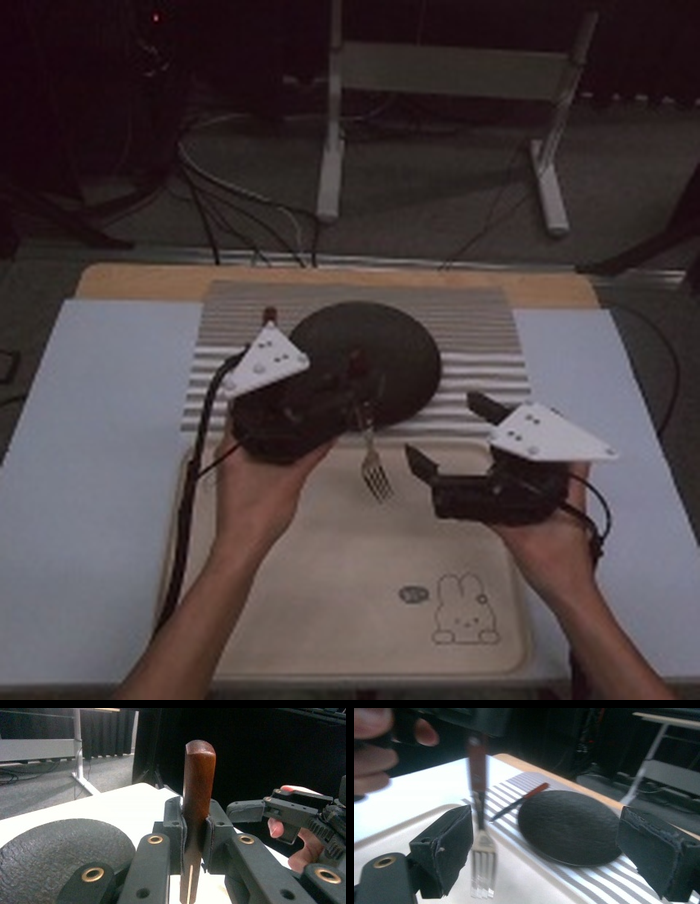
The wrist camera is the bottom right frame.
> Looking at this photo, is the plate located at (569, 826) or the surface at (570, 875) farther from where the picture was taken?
The plate located at (569, 826)
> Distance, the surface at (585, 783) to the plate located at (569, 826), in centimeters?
About 158.1 cm
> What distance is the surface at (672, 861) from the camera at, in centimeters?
About 5.9 cm
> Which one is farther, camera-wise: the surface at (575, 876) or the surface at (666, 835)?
The surface at (575, 876)
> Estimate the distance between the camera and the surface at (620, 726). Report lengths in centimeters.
About 150.7 cm
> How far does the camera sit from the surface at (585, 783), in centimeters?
About 182.0 cm
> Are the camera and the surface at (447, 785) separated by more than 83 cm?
No
